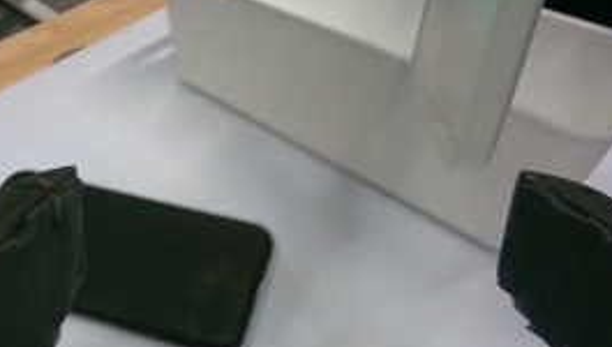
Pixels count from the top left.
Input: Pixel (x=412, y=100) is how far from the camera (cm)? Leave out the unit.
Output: 25.8
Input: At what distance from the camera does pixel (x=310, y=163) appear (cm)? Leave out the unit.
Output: 32.8
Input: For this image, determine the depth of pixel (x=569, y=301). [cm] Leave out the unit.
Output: 8.5
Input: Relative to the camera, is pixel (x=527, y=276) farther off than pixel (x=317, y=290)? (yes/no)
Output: no
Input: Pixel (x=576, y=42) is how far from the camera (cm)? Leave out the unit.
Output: 29.1
